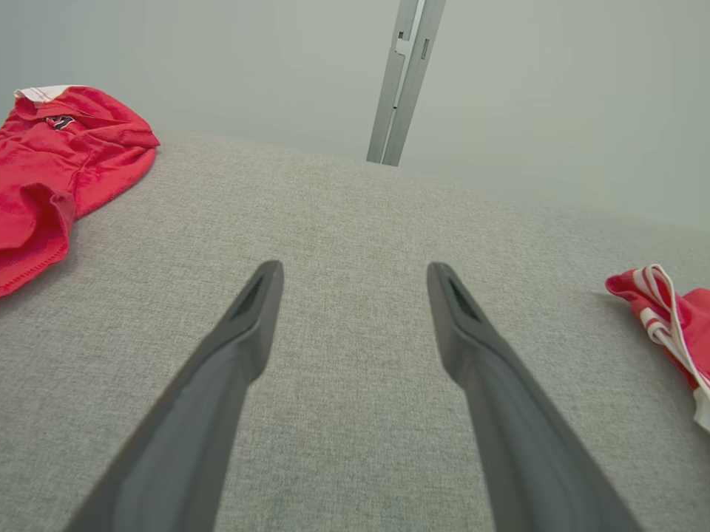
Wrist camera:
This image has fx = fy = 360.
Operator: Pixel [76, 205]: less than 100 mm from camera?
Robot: no
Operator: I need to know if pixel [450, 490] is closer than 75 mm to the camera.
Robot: no
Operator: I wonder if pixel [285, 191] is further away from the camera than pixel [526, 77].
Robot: no
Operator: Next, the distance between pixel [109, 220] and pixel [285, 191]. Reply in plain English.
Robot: The actual distance between pixel [109, 220] and pixel [285, 191] is close to 149 mm.
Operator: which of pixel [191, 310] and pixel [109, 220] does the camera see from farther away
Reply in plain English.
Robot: Of the two, pixel [191, 310] and pixel [109, 220], the farther is pixel [109, 220].
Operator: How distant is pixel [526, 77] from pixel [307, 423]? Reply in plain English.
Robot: The 3D distance between pixel [307, 423] and pixel [526, 77] comes to 780 mm.
